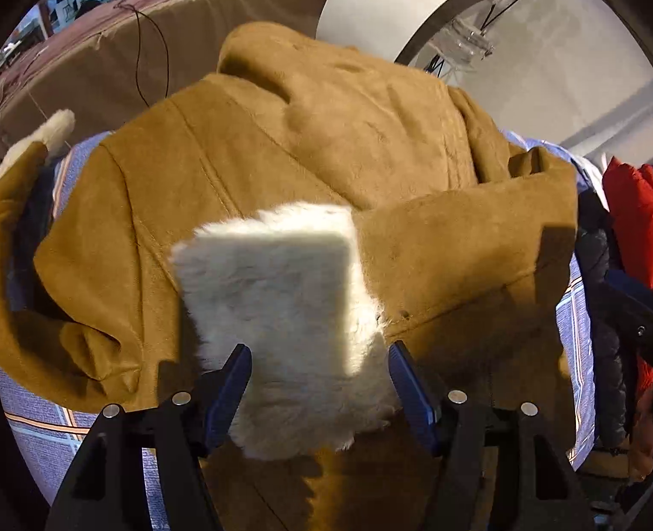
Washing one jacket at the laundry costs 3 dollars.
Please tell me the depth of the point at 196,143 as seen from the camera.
approximately 15.6 centimeters
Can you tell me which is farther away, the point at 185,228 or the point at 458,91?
the point at 458,91
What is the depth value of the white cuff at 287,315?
approximately 13.5 centimeters
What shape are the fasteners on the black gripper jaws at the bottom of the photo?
The fasteners are round.
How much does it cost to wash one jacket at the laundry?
3 dollars
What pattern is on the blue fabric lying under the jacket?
The blue fabric has a pattern of stripes.
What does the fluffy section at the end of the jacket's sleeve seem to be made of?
Faux fur or fleece
